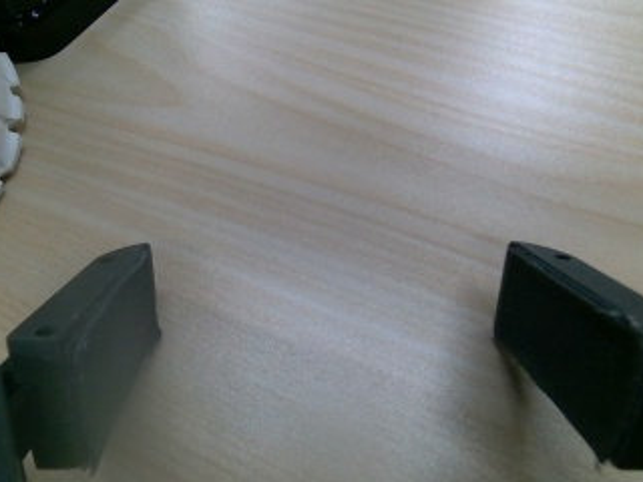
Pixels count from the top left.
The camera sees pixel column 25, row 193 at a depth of 4.6in.
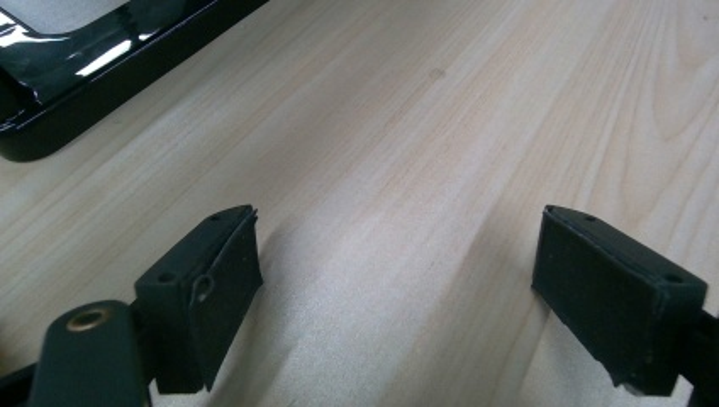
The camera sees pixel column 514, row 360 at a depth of 3.7in.
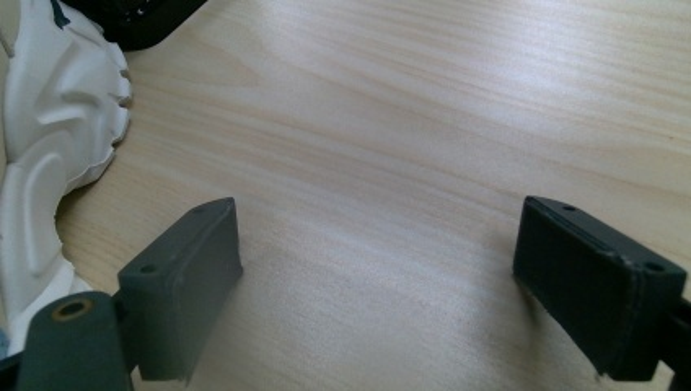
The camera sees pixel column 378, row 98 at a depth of 5.3in.
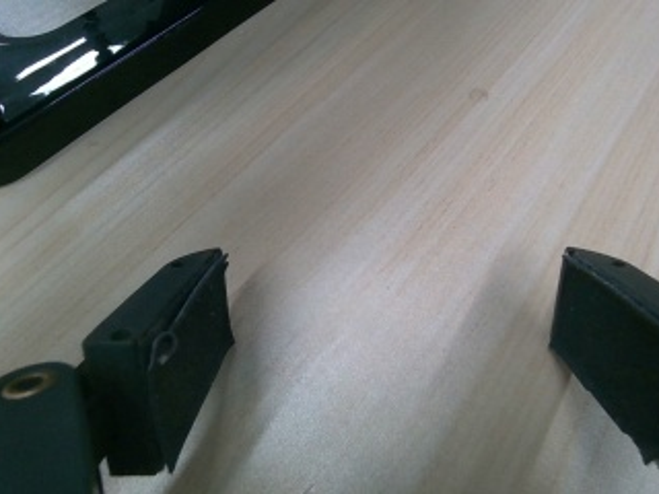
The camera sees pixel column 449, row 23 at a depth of 6.3in.
